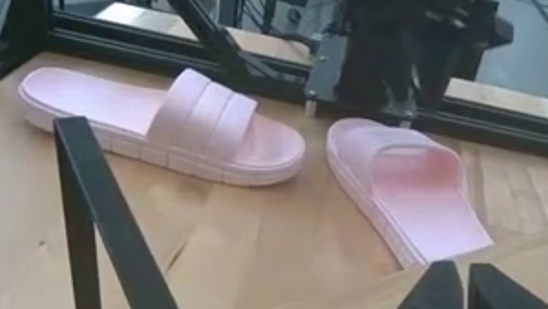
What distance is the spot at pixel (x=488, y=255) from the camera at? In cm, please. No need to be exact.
Around 40 cm.
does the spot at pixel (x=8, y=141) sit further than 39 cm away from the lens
Yes
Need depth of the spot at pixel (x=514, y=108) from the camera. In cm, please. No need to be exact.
It's roughly 72 cm from the lens.
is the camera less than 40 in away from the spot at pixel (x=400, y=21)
Yes
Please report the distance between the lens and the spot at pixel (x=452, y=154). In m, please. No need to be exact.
Roughly 0.52 m from the viewpoint.
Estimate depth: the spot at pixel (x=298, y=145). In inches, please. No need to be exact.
The spot at pixel (x=298, y=145) sits about 22 in away.
